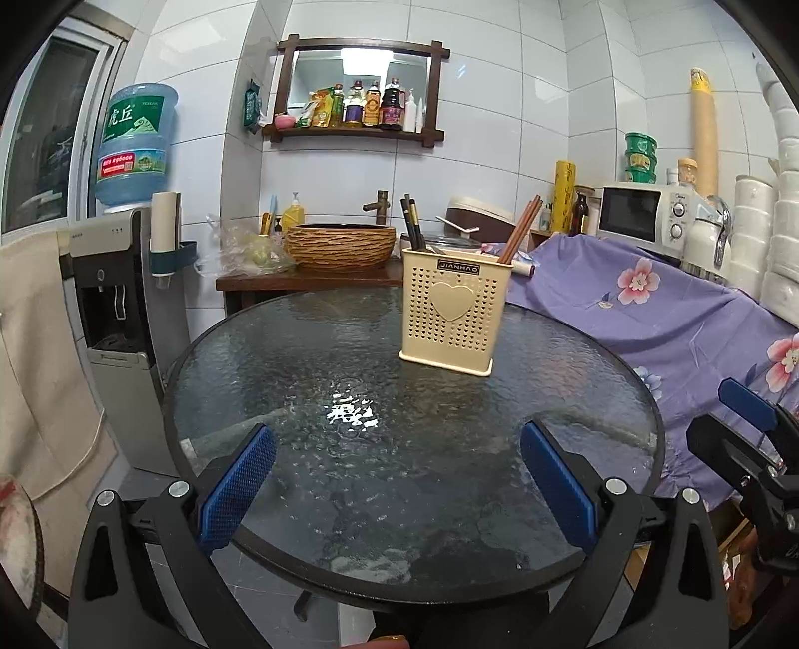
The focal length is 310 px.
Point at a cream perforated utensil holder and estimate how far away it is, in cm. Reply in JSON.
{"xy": [453, 296], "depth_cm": 38.2}
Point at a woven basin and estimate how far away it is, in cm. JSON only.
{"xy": [328, 246], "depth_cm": 88.7}
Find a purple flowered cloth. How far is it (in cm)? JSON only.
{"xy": [608, 287], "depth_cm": 83.0}
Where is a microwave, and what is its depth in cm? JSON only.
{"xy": [650, 217], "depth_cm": 72.5}
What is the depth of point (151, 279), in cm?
65.3
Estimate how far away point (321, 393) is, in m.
0.351
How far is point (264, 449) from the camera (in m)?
0.101
